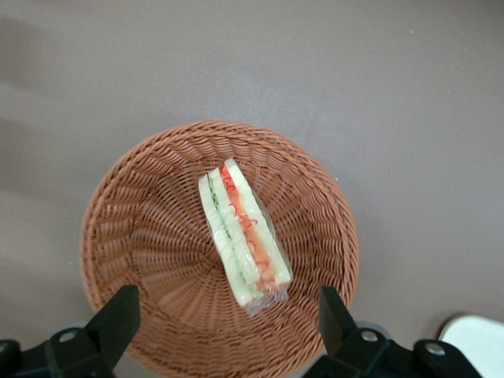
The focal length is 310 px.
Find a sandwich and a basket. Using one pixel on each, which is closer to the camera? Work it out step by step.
Sandwich: at (245, 231), depth ≈ 26.7 cm
Basket: at (142, 237), depth ≈ 35.9 cm
Compare the depths: 26.7 < 35.9
Closer to the camera: sandwich
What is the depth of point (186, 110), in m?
0.353
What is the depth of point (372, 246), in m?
0.371
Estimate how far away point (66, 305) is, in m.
0.387
